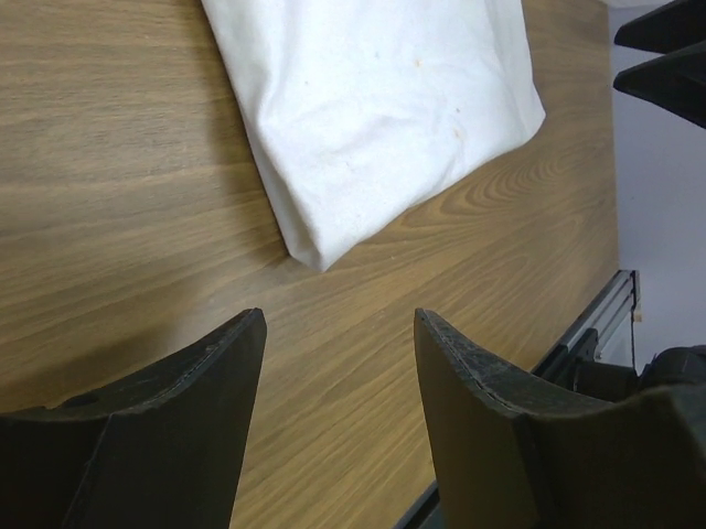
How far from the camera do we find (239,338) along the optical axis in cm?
11.8

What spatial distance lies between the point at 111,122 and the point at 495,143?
250 mm

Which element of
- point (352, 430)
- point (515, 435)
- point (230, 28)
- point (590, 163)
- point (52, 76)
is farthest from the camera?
point (590, 163)

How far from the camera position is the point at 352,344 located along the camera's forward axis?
239mm

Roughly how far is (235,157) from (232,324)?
0.086 meters

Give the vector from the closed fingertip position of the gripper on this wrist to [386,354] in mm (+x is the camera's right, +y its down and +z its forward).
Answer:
(24, 34, 111)

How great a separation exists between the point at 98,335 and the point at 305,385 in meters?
0.099

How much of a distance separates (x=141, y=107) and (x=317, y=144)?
0.070m

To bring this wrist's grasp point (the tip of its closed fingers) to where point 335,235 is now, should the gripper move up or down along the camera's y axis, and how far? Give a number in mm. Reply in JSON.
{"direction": "up", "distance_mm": 32}

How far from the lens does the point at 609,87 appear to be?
61.1 cm

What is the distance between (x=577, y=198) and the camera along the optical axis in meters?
0.516

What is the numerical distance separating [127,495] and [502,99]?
337 millimetres

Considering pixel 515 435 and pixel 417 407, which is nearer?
pixel 515 435

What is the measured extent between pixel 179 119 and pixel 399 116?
0.393 ft

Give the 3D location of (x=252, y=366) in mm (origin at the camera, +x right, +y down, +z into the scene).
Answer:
(-32, 29, 131)

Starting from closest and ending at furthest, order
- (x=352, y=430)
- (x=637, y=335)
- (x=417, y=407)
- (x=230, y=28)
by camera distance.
1. (x=230, y=28)
2. (x=352, y=430)
3. (x=417, y=407)
4. (x=637, y=335)

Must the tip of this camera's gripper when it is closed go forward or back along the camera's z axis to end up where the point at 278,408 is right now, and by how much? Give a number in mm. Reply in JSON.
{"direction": "forward", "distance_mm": 54}

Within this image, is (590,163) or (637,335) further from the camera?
(637,335)

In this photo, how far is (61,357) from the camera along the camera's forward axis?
0.455ft

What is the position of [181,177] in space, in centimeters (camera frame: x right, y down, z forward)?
(-6.8, -3.6, 16.6)

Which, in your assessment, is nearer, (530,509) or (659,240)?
(530,509)

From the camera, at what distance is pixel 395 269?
265 millimetres

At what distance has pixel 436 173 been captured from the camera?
0.251m

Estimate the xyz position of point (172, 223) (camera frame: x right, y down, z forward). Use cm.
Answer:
(-7.0, -1.8, 16.4)

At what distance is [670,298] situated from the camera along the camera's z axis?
698mm

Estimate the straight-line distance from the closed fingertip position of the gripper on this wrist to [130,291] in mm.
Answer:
76

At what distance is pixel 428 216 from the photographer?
289mm
